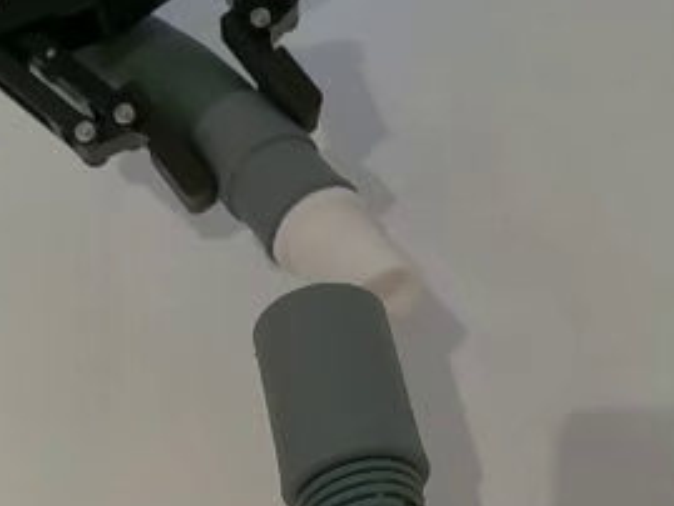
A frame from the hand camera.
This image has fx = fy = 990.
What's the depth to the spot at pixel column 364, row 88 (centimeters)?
around 39.2 centimeters
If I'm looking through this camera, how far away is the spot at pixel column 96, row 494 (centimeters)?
around 27.5 centimeters
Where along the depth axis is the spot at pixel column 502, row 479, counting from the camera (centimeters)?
around 27.2 centimeters
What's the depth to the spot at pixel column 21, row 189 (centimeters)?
around 36.3 centimeters
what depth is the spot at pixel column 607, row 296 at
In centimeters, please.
around 31.4 centimeters
